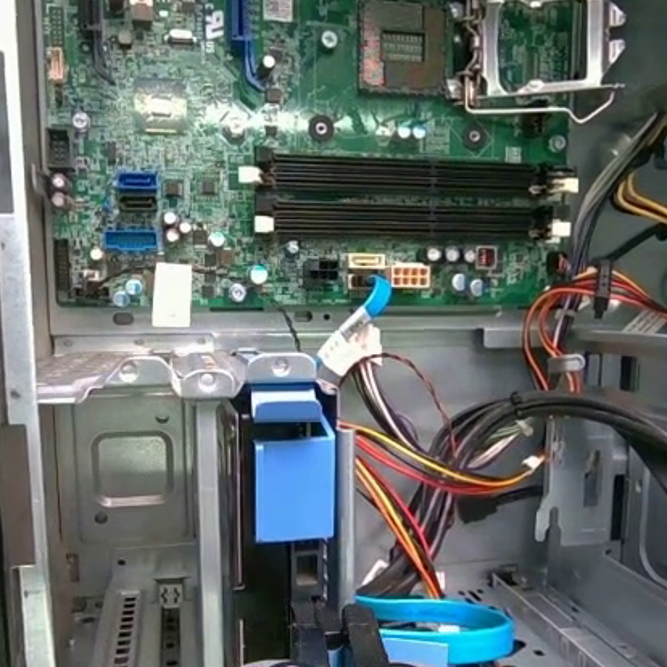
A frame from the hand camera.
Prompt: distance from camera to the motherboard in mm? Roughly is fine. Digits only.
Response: 286

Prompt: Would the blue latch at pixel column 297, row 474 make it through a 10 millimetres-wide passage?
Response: No.

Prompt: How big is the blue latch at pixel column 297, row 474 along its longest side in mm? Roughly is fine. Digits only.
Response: 39

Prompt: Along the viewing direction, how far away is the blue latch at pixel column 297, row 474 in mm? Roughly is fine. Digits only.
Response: 160

